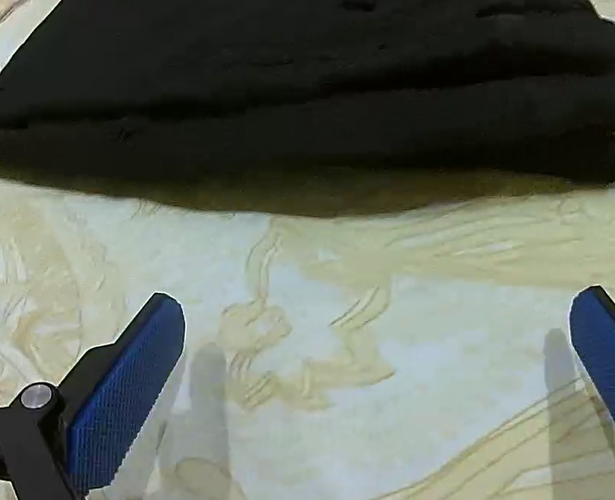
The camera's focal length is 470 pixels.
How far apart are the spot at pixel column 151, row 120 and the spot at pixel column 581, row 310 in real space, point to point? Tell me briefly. About 15.3 cm.
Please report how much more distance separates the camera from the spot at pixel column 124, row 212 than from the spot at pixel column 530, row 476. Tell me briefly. About 7.4 cm further away.
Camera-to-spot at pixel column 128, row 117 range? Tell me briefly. 16.7 cm or so.
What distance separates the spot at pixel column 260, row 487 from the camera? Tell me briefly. I'd estimate 10.3 cm.
